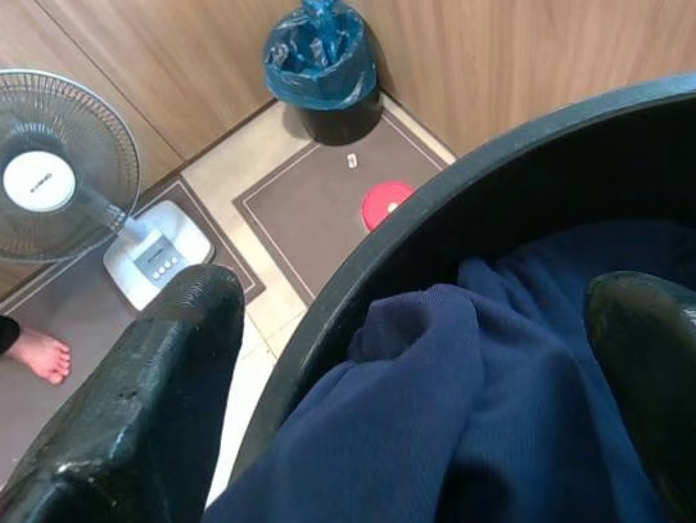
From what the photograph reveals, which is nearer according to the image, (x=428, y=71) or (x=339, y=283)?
(x=339, y=283)

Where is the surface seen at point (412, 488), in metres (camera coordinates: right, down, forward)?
(0.011, 0.038, 0.089)

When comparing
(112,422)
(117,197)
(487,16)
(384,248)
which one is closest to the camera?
(112,422)

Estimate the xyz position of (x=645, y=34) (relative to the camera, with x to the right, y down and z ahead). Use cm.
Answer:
(28.6, -21.9, 48.3)

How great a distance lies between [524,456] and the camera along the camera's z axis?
9.5cm

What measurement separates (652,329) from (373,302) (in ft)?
0.313

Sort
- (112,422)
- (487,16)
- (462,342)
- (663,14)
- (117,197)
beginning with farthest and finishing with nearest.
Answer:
(117,197) → (487,16) → (663,14) → (462,342) → (112,422)

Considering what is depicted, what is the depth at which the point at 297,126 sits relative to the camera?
49.23 inches

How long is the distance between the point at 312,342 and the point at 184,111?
3.540ft

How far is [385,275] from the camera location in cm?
17.2

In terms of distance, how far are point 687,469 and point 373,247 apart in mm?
111

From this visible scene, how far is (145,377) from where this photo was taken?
67 millimetres

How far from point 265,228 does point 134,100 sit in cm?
36.5

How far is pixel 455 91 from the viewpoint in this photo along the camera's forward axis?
888 millimetres

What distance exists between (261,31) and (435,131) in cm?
41.9

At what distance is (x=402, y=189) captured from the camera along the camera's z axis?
1.098m

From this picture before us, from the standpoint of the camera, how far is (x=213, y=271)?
0.099m

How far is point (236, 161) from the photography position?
125.3 cm

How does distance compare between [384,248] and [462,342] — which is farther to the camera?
[384,248]

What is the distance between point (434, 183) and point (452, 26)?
27.24 inches

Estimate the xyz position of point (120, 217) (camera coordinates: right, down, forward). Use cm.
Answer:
(-44.9, -8.7, 104.1)

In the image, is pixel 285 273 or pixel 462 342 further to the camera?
pixel 285 273

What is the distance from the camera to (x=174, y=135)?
45.54 inches
